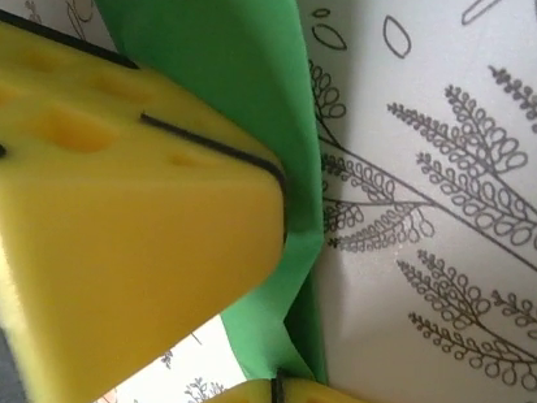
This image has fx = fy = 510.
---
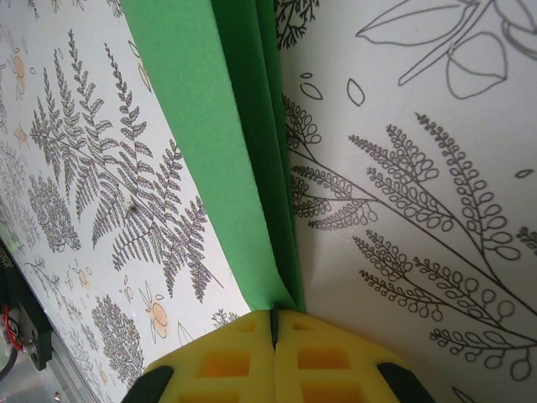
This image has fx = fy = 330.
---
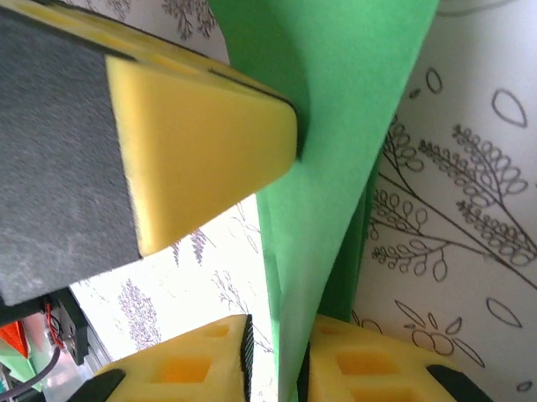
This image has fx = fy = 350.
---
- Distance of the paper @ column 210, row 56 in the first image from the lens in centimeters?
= 8.2
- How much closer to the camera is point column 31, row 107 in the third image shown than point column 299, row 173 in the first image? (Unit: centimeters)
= 2.3
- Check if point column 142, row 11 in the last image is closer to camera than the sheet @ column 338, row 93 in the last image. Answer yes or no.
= No
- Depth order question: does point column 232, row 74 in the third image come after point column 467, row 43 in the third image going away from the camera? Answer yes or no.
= Yes
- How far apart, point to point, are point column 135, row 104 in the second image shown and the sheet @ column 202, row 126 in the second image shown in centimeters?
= 4.0
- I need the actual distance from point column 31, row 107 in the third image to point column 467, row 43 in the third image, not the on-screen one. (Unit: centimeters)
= 7.2
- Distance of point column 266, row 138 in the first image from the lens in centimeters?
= 7.9
